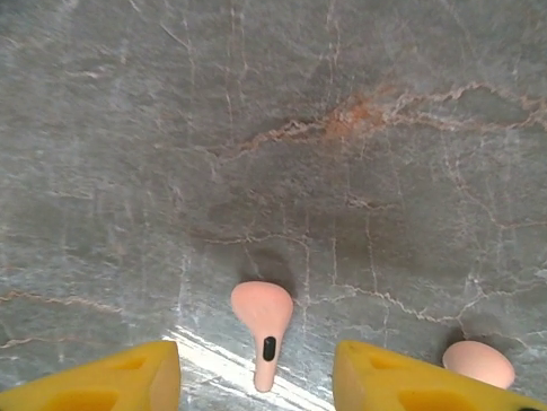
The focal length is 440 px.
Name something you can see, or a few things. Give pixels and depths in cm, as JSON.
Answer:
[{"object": "pink earbud", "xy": [262, 316], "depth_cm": 11.3}]

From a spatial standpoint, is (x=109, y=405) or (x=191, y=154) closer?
(x=109, y=405)

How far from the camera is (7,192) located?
0.413ft

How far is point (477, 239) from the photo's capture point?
0.115 metres

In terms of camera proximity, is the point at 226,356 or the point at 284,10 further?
the point at 226,356

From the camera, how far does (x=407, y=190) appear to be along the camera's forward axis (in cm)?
11.4

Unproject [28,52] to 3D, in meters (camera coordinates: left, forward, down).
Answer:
(0.068, 0.117, -0.042)

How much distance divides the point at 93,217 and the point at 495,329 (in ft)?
0.375

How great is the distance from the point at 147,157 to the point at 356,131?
0.057 meters

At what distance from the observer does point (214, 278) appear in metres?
0.124

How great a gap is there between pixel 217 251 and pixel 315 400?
52 mm

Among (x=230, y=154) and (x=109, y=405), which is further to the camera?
(x=230, y=154)

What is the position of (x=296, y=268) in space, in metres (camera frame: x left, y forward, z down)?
(-0.006, 0.121, 0.017)

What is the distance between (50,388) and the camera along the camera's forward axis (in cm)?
6.9

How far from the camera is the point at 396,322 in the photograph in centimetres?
12.1

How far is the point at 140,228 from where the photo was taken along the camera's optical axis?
0.124 metres

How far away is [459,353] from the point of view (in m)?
0.114

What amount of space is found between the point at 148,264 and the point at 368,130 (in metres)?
0.071
